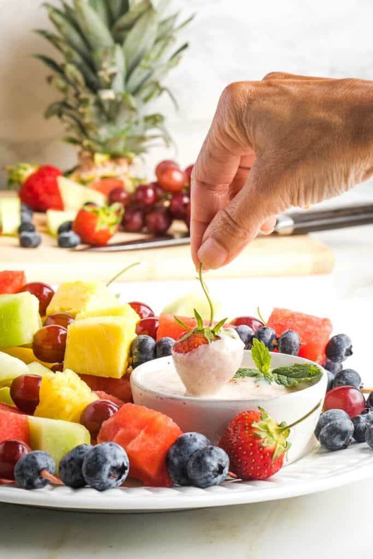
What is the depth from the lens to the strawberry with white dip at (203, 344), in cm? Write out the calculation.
Edges: (201, 267), (198, 396)
Real size across the line of sight ≈ 5.9 cm
Size in pixels = √((201 − 198)² + (396 − 267)²) = 129 px
Focal length ≈ 1250 px
Distance from the camera = focal length × real size / size in pixels = 1250 × 5.9 / 129 = 57.2 cm
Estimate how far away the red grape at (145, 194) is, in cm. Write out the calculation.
Edges: (145, 184), (145, 209)
Real size across the line of sight ≈ 2.6 cm
Size in pixels = 209 − 184 = 25 px
Distance from the camera = focal length × real size / size in pixels = 1250 × 2.6 / 25 = 130.0 cm
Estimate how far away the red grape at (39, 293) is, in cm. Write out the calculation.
Edges: (22, 287), (45, 314)
Real size across the line of sight ≈ 2.0 cm
Size in pixels = √((45 − 22)² + (314 − 287)²) = 35 px
Distance from the camera = focal length × real size / size in pixels = 1250 × 2.0 / 35 = 71.4 cm
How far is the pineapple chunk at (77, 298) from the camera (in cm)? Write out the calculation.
Edges: (50, 300), (116, 300)
Real size across the line of sight ≈ 3.6 cm
Size in pixels = 116 − 50 = 66 px
Distance from the camera = focal length × real size / size in pixels = 1250 × 3.6 / 66 = 68.2 cm
